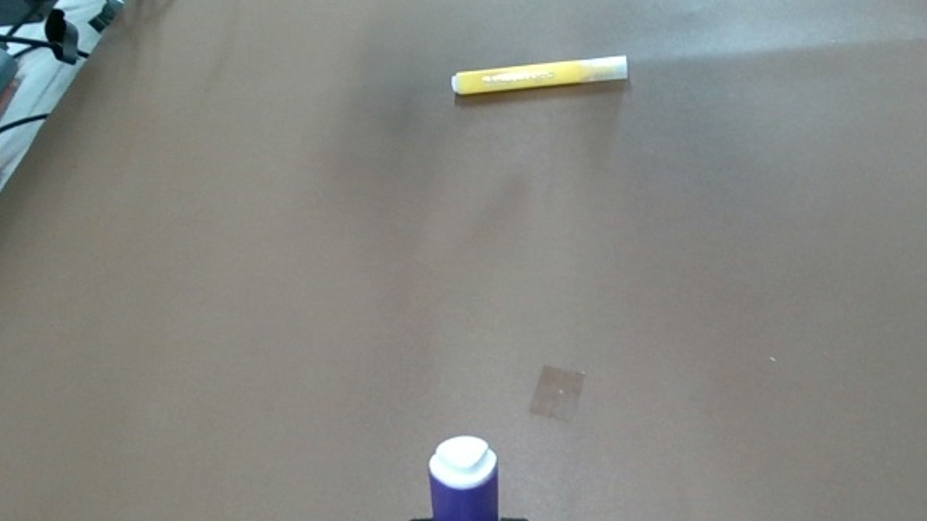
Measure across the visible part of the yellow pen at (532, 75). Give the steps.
Actual size: about 13.2 cm
Endpoints: (452, 84), (627, 66)
Size in pixels = sqrt((627 - 452)^2 + (84 - 66)^2) = 176 px
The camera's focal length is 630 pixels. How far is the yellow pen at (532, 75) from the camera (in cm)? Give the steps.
Distance = focal length * actual size / size in pixels = 630 * 13.2 / 176 = 47.2 cm
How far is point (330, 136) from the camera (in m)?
0.48
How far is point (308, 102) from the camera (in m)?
0.51
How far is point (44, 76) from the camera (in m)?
0.60
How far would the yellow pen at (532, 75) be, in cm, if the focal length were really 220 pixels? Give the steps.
Distance = focal length * actual size / size in pixels = 220 * 13.2 / 176 = 16.5 cm
